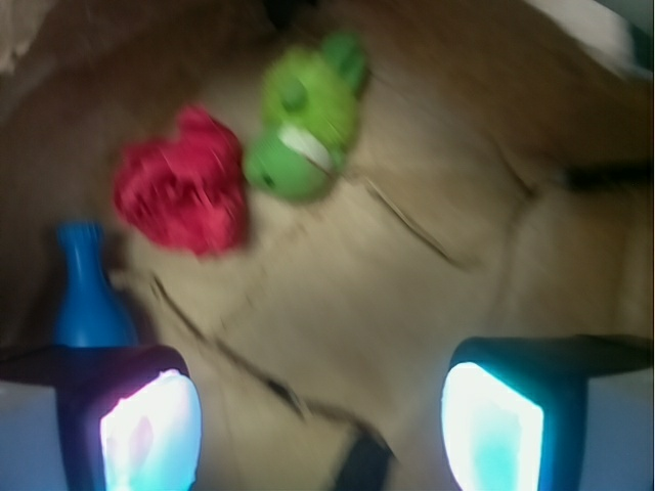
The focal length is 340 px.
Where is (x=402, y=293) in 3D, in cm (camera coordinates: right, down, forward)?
(4.4, 2.1, 16.4)

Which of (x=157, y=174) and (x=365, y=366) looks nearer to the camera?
(x=157, y=174)

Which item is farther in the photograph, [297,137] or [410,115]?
[410,115]

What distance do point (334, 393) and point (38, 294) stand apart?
0.142 meters

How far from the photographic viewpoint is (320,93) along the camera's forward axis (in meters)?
0.138

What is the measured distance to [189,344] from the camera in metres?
0.156

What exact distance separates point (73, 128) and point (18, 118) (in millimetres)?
25

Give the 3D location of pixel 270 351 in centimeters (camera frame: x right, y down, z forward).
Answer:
(-1.9, 4.7, 15.8)

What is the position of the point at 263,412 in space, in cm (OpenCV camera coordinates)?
(-2.2, 7.5, 15.4)

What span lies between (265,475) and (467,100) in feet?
0.664

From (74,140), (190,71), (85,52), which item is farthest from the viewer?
(190,71)

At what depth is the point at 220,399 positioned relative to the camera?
15.3 cm

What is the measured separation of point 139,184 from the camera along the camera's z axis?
0.128 metres

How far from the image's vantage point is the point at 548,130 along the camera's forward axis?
0.139 metres

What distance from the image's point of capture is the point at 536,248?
0.507ft

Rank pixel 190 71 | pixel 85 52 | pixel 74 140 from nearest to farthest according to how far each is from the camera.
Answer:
pixel 85 52
pixel 74 140
pixel 190 71

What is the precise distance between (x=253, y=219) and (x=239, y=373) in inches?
2.89

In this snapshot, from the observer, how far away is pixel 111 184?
0.497ft

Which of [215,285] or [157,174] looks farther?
[215,285]

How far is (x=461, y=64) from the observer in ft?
0.493

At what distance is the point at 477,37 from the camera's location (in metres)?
0.134

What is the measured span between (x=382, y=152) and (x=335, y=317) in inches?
3.37
